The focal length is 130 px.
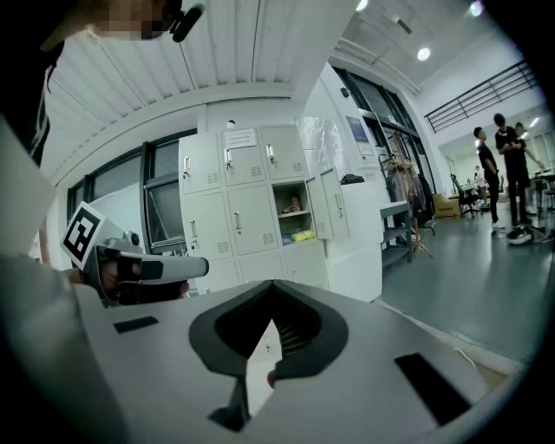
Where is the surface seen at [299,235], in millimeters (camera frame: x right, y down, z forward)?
(178, 130, 946)

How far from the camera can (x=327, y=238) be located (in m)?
0.815

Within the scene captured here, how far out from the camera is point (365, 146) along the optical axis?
1.569m

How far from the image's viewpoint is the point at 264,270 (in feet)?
2.686

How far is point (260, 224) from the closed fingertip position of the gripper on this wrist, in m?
0.730

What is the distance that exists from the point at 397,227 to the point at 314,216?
1.480 m

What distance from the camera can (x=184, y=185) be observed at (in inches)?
29.77

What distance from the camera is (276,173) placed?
0.866 metres

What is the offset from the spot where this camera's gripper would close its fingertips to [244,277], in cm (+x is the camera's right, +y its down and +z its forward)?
(-19.0, 33.3, 68.9)

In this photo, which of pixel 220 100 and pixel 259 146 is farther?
pixel 220 100

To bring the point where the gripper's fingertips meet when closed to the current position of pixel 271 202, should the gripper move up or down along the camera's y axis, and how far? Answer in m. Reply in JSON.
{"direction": "up", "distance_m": 0.153}

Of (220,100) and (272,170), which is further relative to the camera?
(220,100)

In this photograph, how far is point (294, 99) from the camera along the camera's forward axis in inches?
55.65

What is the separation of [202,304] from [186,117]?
2089 millimetres

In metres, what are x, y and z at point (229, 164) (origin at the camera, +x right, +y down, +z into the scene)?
(-0.308, -0.358, 0.815)

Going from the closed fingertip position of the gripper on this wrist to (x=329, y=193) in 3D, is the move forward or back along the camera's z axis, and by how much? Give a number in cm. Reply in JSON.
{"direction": "forward", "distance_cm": 64.6}

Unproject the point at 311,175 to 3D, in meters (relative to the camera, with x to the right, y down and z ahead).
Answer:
(0.268, -0.312, 0.923)

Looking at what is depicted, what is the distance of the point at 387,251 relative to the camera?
1.357 m

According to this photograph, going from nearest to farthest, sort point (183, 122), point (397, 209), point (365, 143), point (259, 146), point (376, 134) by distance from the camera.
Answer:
1. point (259, 146)
2. point (397, 209)
3. point (183, 122)
4. point (365, 143)
5. point (376, 134)

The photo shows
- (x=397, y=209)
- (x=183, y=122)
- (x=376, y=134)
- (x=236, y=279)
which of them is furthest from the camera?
(x=376, y=134)

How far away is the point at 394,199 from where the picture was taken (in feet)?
5.388

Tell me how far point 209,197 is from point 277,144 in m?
0.601

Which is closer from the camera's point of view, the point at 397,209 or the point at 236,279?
the point at 236,279

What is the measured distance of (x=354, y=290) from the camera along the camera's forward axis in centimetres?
86.3

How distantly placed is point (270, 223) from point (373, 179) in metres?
1.691

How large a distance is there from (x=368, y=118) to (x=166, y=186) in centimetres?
380.1

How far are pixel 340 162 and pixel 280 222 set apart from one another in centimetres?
75.8
